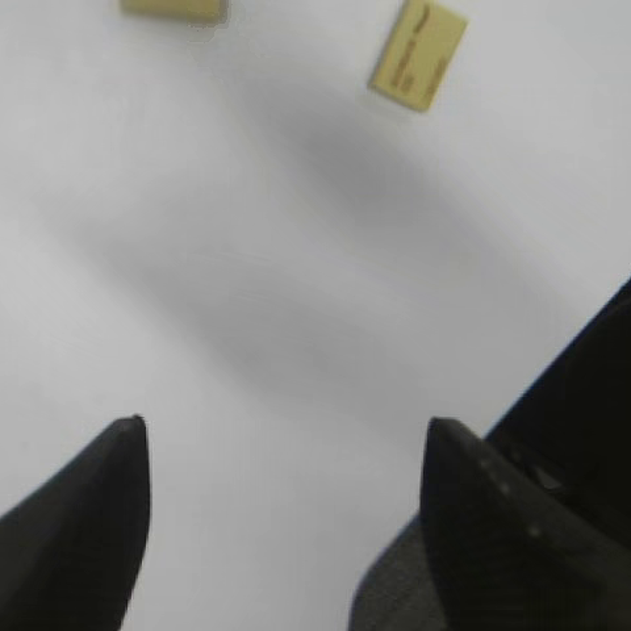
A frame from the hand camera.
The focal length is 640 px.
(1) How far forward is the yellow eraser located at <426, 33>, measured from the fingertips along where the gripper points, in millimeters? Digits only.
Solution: 128
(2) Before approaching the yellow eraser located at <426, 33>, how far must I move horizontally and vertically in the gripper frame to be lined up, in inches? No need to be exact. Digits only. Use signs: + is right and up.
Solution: +2, +3
